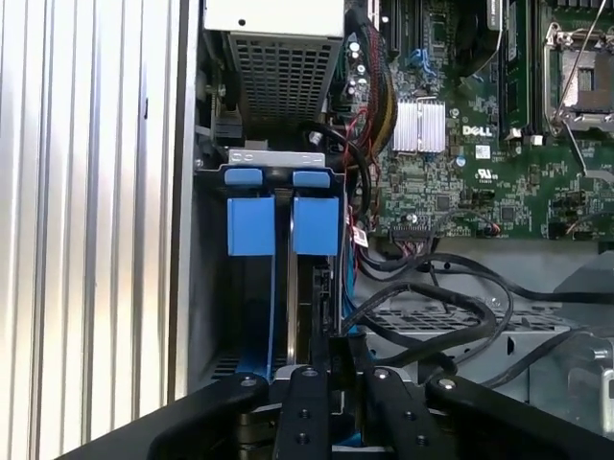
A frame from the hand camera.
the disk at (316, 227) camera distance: 6.8 inches
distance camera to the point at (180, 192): 6.2 inches
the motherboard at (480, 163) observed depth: 12.7 inches
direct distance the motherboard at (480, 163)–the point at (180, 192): 10.4 inches
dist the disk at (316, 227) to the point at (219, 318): 4.8 inches
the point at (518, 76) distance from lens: 12.1 inches
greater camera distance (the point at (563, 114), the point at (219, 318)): the point at (563, 114)
